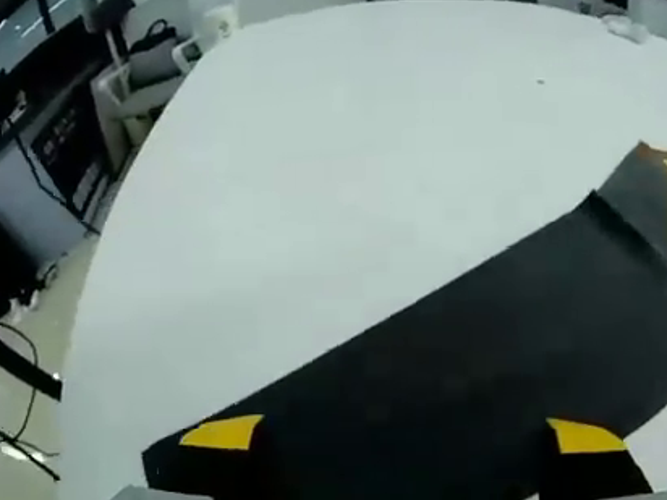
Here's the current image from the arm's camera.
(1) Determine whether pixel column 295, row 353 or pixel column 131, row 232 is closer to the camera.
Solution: Pixel column 295, row 353 is closest.
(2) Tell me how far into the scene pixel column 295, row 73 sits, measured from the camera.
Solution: Roughly 417 millimetres from the viewpoint.
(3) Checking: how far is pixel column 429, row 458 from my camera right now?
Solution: About 115 millimetres.
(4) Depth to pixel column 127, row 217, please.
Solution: Somewhere near 287 millimetres.
